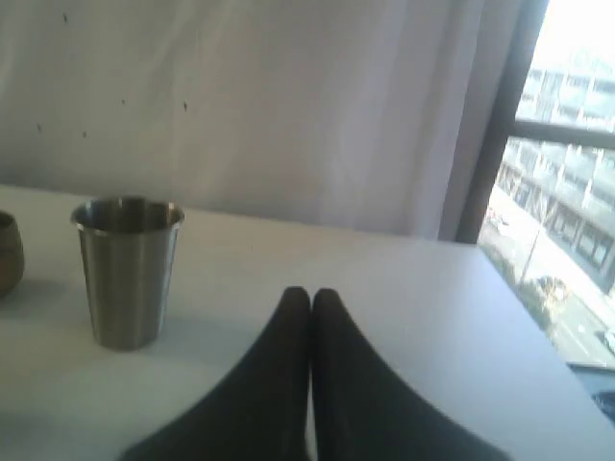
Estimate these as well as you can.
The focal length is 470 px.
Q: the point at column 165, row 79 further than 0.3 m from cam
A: yes
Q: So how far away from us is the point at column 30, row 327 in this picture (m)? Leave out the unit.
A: 0.443
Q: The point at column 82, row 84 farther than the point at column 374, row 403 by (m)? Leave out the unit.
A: 0.665
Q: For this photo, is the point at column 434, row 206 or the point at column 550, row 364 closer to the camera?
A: point at column 550, row 364
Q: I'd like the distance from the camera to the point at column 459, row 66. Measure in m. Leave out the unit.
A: 0.700
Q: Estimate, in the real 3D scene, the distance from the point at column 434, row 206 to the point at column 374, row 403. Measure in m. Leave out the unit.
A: 0.736
